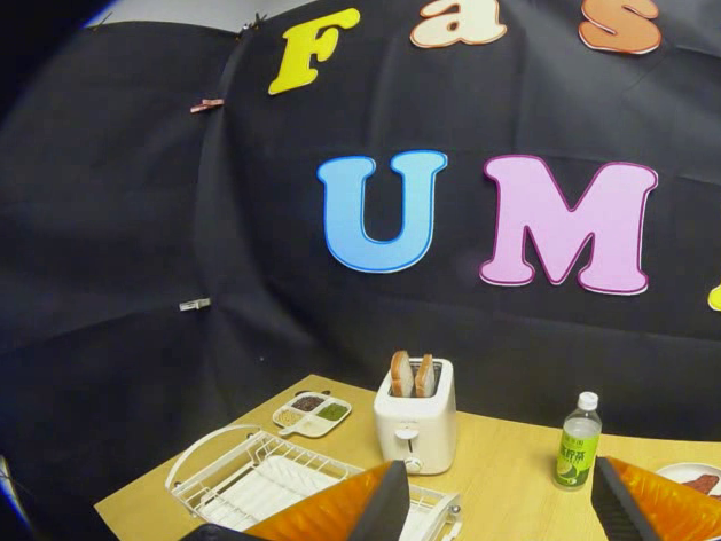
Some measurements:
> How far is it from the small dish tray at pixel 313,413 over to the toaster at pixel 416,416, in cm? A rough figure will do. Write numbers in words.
thirty-four centimetres
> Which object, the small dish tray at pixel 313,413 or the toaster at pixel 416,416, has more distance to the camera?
the small dish tray
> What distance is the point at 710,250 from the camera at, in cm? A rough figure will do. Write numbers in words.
forty-nine centimetres
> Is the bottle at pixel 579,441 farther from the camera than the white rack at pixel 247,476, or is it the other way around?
the white rack
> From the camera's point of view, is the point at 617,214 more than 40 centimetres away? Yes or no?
yes
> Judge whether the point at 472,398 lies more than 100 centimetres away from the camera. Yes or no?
no
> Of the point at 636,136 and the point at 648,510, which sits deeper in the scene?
the point at 636,136
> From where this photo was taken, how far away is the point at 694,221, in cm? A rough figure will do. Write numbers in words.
fifty centimetres
